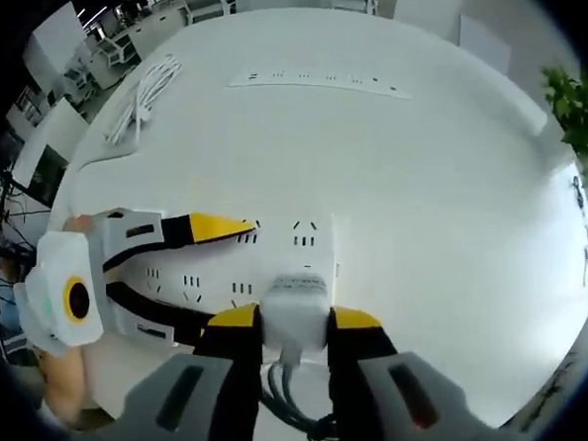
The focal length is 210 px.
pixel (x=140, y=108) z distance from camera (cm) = 24
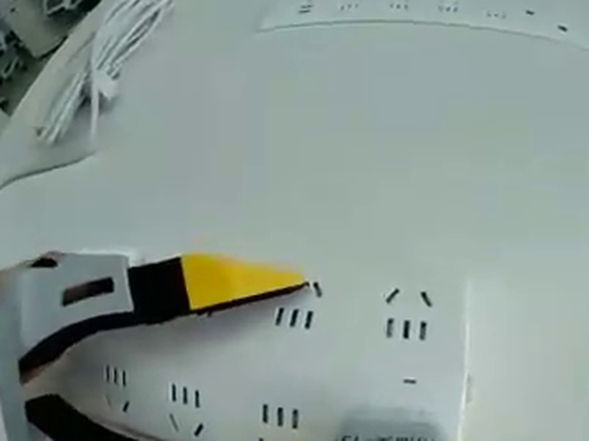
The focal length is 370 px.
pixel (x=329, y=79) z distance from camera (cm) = 26
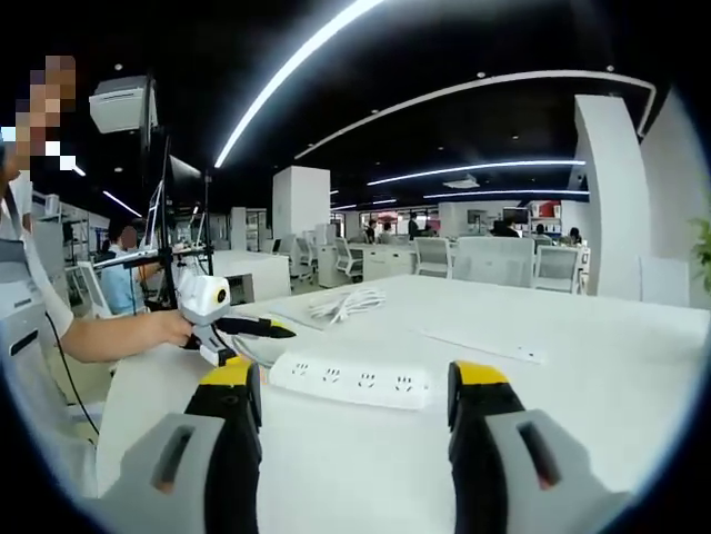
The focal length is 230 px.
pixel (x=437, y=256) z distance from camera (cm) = 256
